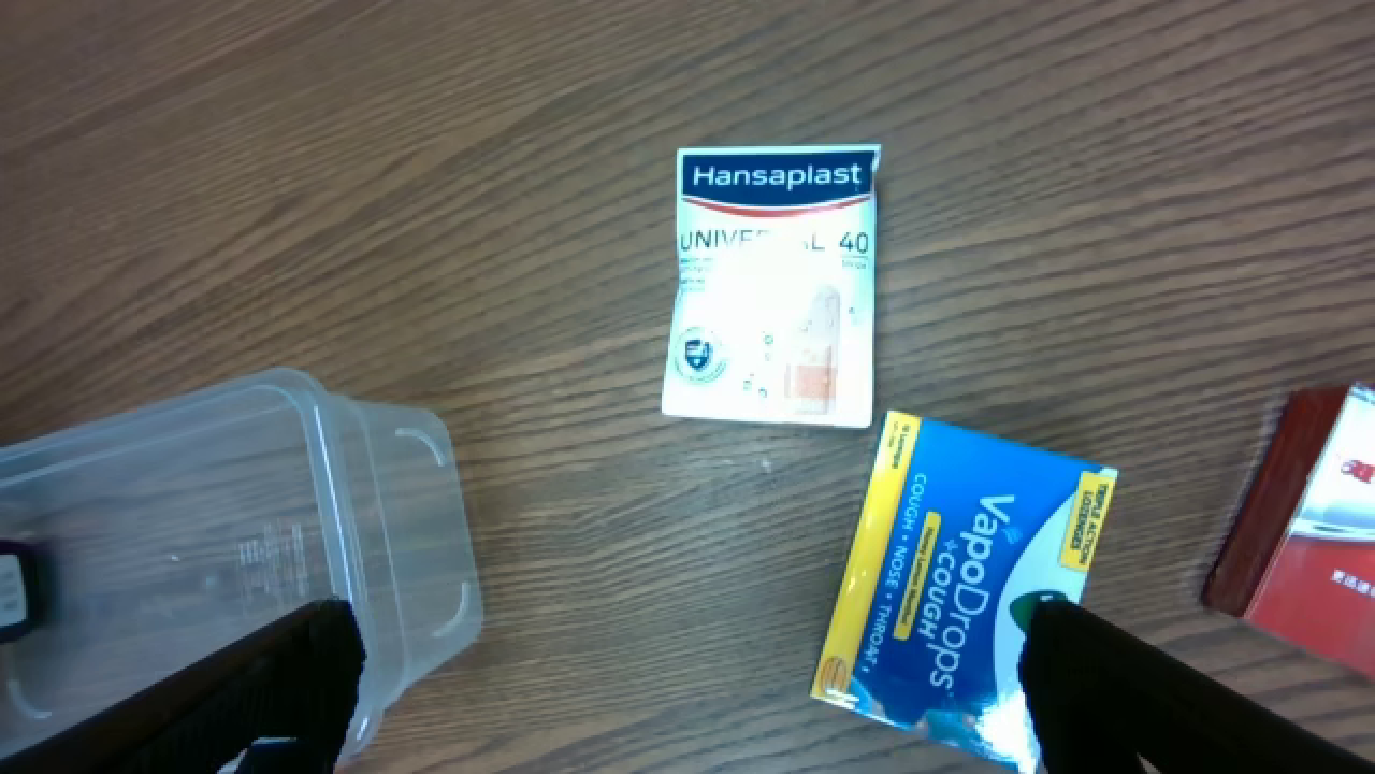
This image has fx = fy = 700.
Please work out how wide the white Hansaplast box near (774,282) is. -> 7.3 centimetres
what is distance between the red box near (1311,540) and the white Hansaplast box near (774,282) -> 19.5 centimetres
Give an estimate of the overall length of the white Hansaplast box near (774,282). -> 10.5 centimetres
